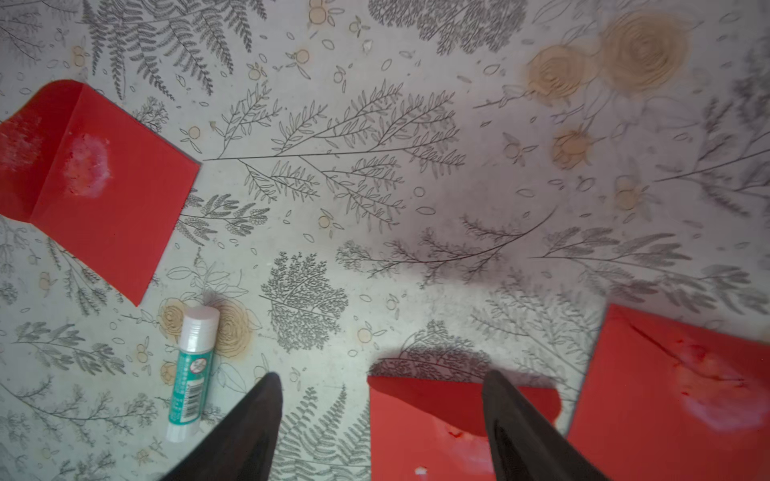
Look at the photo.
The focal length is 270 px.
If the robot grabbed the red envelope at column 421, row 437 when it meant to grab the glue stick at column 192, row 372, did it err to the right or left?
right

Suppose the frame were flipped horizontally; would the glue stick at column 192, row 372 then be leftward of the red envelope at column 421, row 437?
no

